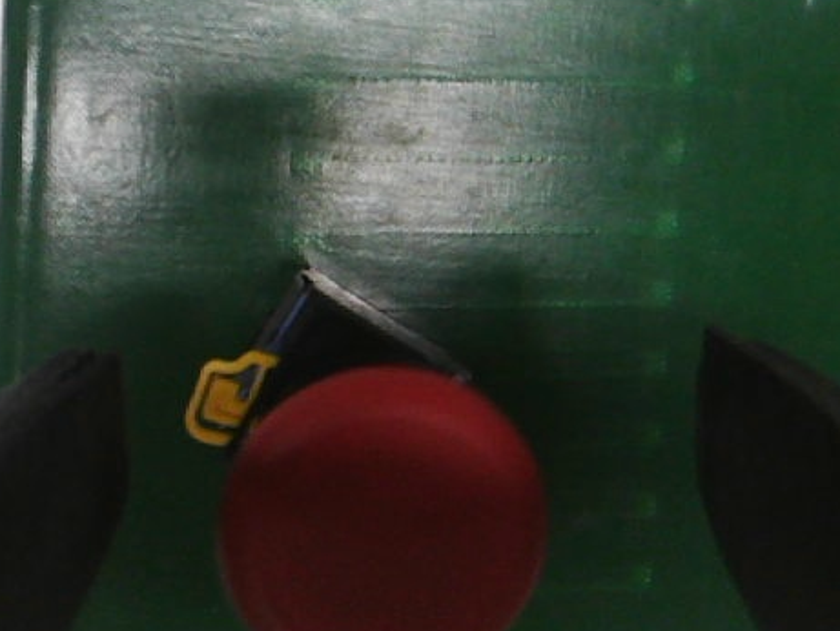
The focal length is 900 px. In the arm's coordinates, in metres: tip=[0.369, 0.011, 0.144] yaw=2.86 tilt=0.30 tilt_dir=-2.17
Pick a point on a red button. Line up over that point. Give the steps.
Red button: pixel (385, 515)
Going straight down, the gripper lands at: (398, 433)
Offset right in the image ~ -0.002 m
Offset up in the image ~ -0.010 m
Image right, in the arm's axes = (cos(yaw), sin(yaw)) = (cos(2.86), sin(2.86)) = (-0.961, 0.278)
Image up, in the arm's axes = (-sin(yaw), cos(yaw)) = (-0.278, -0.961)
Move = offset right * image right + offset up * image up = -0.002 * (-0.961, 0.278) + (-0.010) * (-0.278, -0.961) = (0.005, 0.009) m
Goal = tip + move = (0.369, 0.011) + (0.005, 0.009) = (0.374, 0.020) m
Length of the move = sqrt(0.005**2 + 0.009**2) = 0.010 m
Lined up before moving (within 0.02 m)? 0.010 < 0.02, so yes
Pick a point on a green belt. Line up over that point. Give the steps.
Green belt: pixel (461, 130)
Going straight down, the gripper lands at: (398, 433)
Offset right in the image ~ 0.017 m
Offset up in the image ~ 0.043 m
Image right, in the arm's axes = (cos(yaw), sin(yaw)) = (cos(2.86), sin(2.86)) = (-0.961, 0.278)
Image up, in the arm's axes = (-sin(yaw), cos(yaw)) = (-0.278, -0.961)
Move = offset right * image right + offset up * image up = 0.017 * (-0.961, 0.278) + 0.043 * (-0.278, -0.961) = (-0.028, -0.037) m
Goal = tip + move = (0.369, 0.011) + (-0.028, -0.037) = (0.341, -0.026) m
Length of the move = sqrt((-0.028)**2 + (-0.037)**2) = 0.046 m
Lined up before moving (within 0.02 m)? 0.046 >= 0.02, so no
